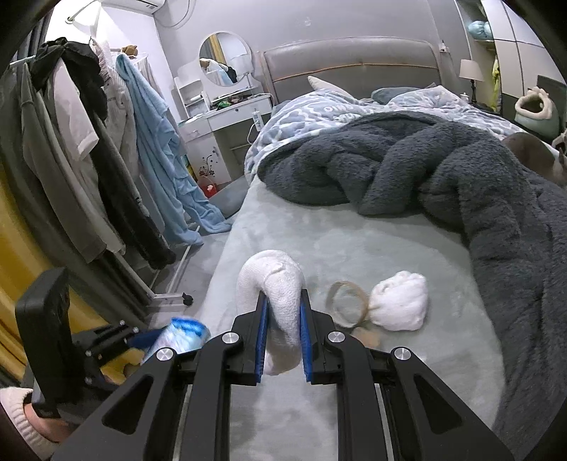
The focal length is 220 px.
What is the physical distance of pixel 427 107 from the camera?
3.231 ft

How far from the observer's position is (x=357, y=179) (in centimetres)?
35.4

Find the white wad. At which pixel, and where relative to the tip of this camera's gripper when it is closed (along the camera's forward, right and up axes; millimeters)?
(276, 294), offset (-19, -4, 8)

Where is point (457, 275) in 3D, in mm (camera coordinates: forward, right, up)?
(221, 236, -49)

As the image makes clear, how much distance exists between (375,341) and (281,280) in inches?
6.21

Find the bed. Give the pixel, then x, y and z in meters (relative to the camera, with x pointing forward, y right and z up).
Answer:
[354, 248], at (0.317, 0.108, -0.014)

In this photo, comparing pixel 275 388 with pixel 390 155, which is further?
pixel 390 155

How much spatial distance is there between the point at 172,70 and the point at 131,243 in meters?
1.726

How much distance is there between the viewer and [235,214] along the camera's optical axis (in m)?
1.457

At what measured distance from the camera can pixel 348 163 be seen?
0.350 metres

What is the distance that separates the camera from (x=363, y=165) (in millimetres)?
357

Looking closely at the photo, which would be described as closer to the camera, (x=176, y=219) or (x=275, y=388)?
(x=275, y=388)

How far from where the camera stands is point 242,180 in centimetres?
162.6

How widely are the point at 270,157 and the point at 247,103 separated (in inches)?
46.15

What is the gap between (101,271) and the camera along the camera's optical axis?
704 mm

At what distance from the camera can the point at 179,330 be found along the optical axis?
0.560 feet

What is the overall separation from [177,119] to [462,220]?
6.528ft

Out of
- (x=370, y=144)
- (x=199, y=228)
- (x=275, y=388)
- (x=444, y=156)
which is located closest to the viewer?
(x=275, y=388)

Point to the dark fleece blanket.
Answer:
(442, 177)

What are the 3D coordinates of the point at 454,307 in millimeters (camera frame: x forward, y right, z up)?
(191, 206, -83)
